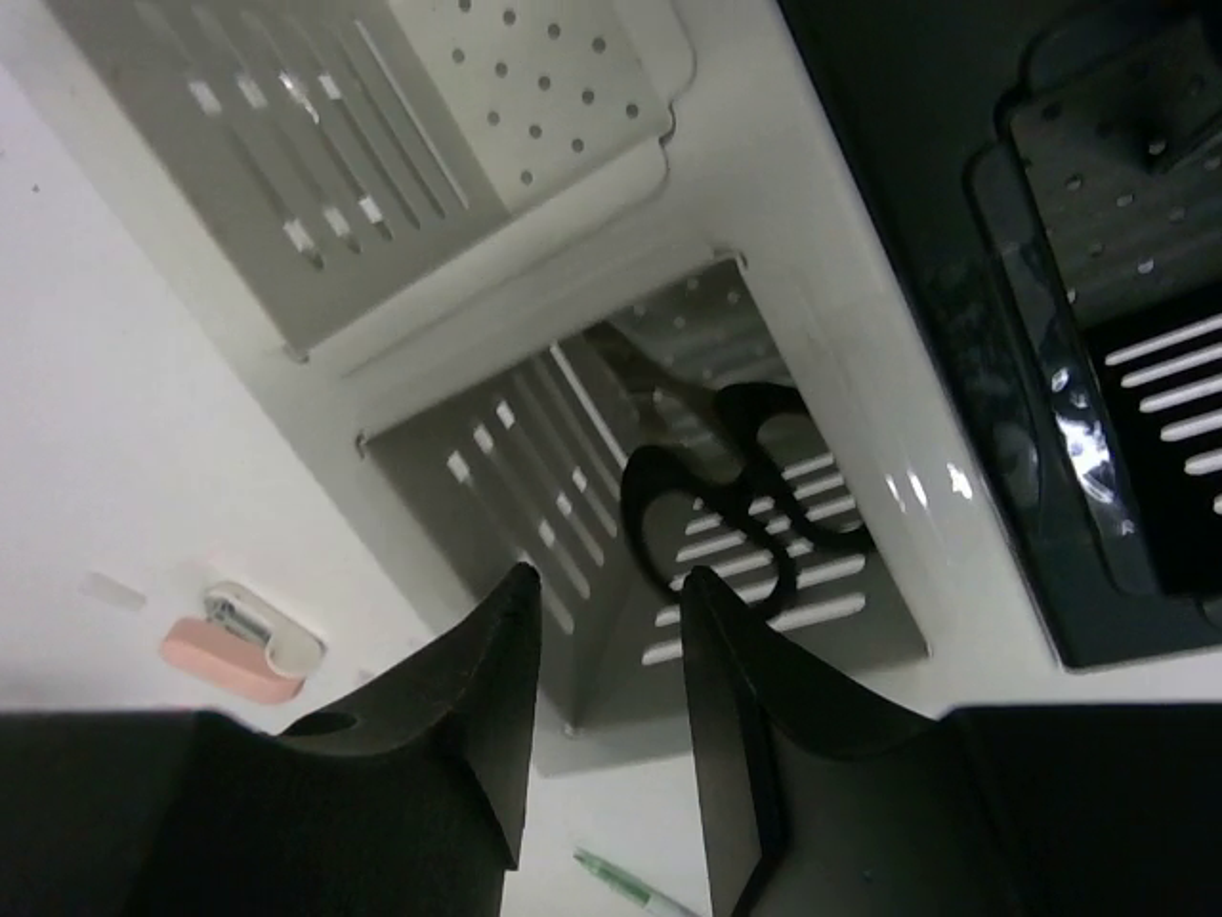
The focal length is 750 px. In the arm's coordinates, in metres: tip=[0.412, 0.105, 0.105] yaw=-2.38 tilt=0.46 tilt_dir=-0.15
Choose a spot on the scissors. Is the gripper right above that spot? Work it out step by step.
Scissors: pixel (638, 377)
Spot straight below the gripper: (645, 511)
Error right in the image ≈ -0.017 m
Error up in the image ≈ 0.010 m
Image right, in the arm's axes = (cos(yaw), sin(yaw)) = (cos(-2.38), sin(-2.38)) = (-0.724, -0.690)
Image up, in the arm's axes = (-sin(yaw), cos(yaw)) = (0.690, -0.724)
Move = error right × image right + error up × image up = -0.017 × (-0.724, -0.690) + 0.010 × (0.690, -0.724) = (0.019, 0.004) m
Goal = tip + move = (0.412, 0.105) + (0.019, 0.004) = (0.431, 0.109) m
Length of the move = √(0.019² + 0.004²) = 0.019 m
Lined up (within 0.02 m)? 0.019 < 0.02, so yes
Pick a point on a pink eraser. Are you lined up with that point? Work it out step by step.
Pink eraser: pixel (197, 648)
Spot straight below the gripper: (645, 511)
Error right in the image ≈ -0.222 m
Error up in the image ≈ -0.142 m
Image right, in the arm's axes = (cos(yaw), sin(yaw)) = (cos(-2.38), sin(-2.38)) = (-0.724, -0.690)
Image up, in the arm's axes = (-sin(yaw), cos(yaw)) = (0.690, -0.724)
Move = error right × image right + error up × image up = -0.222 × (-0.724, -0.690) + (-0.142) × (0.690, -0.724) = (0.063, 0.256) m
Goal = tip + move = (0.412, 0.105) + (0.063, 0.256) = (0.475, 0.361) m
Length of the move = √(0.063² + 0.256²) = 0.264 m
Lined up (within 0.02 m)? 0.264 ≥ 0.02, so no
